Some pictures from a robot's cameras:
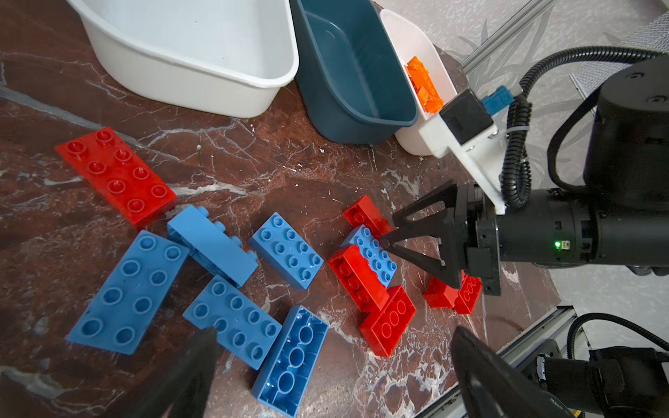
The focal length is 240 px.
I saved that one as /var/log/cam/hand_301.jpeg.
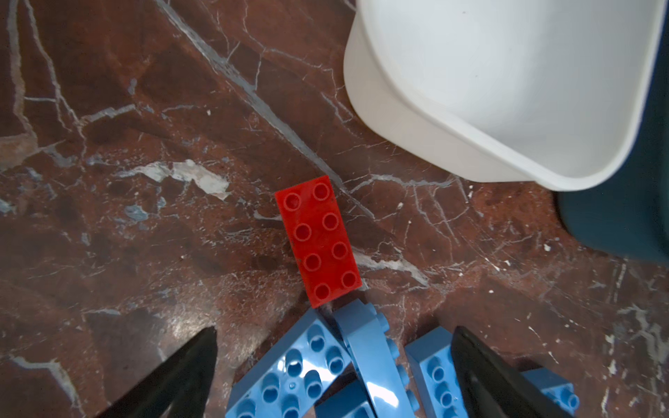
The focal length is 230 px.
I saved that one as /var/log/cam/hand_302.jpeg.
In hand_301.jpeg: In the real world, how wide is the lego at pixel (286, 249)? I'd say 3.4cm.
